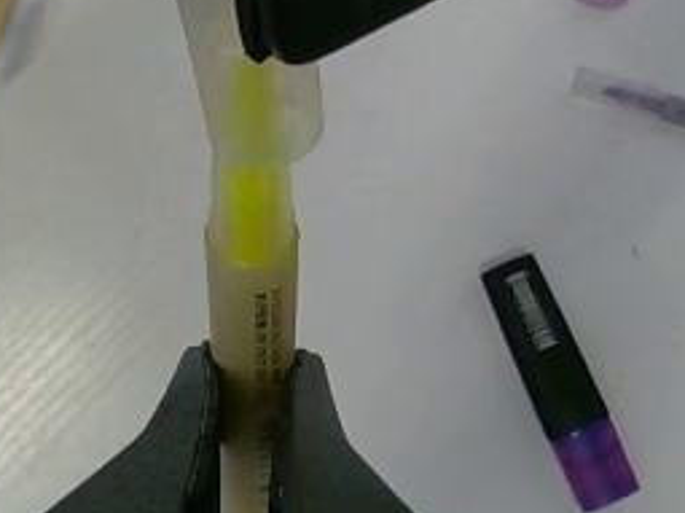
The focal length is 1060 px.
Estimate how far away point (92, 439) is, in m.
0.419
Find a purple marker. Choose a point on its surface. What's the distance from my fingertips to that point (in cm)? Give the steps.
Where the fingertips would meet: pixel (260, 371), depth ≈ 14.9 cm
Purple marker: pixel (570, 412), depth ≈ 42.0 cm
Forward = object depth − fingertip depth = 42.0 − 14.9 = 27.1 cm
Right of the fingertips ≈ 11.3 cm
Down from the fingertips ≈ 4.9 cm
Distance = √(forward² + right² + down²) = √(27.1² + 11.3² + 4.9²) = 29.8 cm
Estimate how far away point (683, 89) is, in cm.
45.8
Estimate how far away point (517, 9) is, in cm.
45.7
